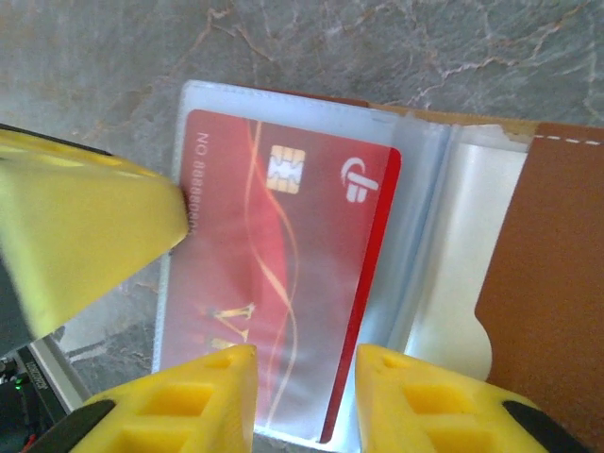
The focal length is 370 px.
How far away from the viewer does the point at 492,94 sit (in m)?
0.084

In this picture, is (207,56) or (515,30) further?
(207,56)

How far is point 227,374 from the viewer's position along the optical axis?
7.4 cm

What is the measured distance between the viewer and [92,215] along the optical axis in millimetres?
76

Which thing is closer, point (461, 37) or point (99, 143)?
point (461, 37)

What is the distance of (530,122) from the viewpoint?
0.079 m

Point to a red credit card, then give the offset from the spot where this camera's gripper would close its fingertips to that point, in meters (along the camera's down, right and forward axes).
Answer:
(284, 284), offset (-0.020, -0.006, -0.003)

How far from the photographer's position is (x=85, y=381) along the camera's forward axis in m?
0.268

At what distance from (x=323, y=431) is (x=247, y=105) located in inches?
3.38

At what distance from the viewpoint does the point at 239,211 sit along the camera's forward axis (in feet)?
0.294

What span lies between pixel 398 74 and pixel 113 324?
22.0cm

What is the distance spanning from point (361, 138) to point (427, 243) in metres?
0.029

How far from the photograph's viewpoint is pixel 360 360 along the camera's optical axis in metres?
0.084

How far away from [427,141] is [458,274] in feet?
0.103

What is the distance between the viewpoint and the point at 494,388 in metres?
0.068

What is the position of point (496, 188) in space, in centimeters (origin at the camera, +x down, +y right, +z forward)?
(-0.8, 4.1, 8.0)

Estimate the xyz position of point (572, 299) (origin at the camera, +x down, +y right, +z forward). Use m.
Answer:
(0.015, 0.052, 0.071)

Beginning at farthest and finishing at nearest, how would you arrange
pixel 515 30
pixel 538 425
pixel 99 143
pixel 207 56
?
pixel 99 143, pixel 207 56, pixel 515 30, pixel 538 425
